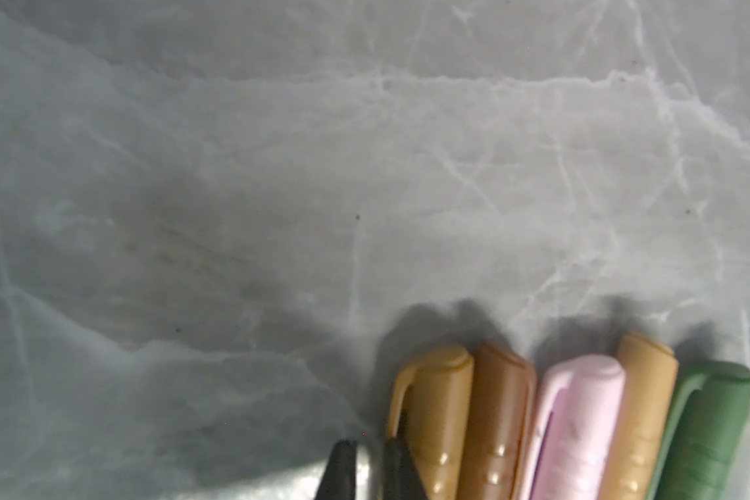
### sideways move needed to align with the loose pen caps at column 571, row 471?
Probably 0.046 metres to the right.

